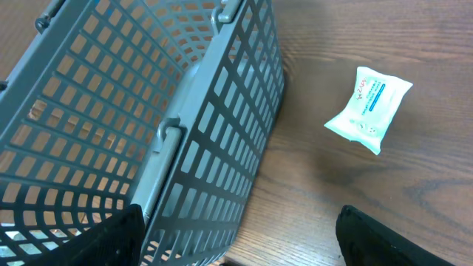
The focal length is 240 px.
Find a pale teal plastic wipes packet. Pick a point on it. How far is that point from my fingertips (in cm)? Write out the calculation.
Where the fingertips would meet: at (235, 218), depth ≈ 9.5 cm
Pale teal plastic wipes packet: at (360, 124), depth ≈ 36.4 cm
Ahead = object depth - fingertip depth = 36.4 - 9.5 = 26.9 cm
Right of the fingertips ≈ 18.7 cm
Down from the fingertips ≈ -4.7 cm
Total distance = √(ahead² + right² + down²) = √(26.9² + 18.7² + (-4.7)²) = 33.1 cm
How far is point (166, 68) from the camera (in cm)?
48.0
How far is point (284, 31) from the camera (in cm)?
52.1
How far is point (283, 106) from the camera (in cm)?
45.4
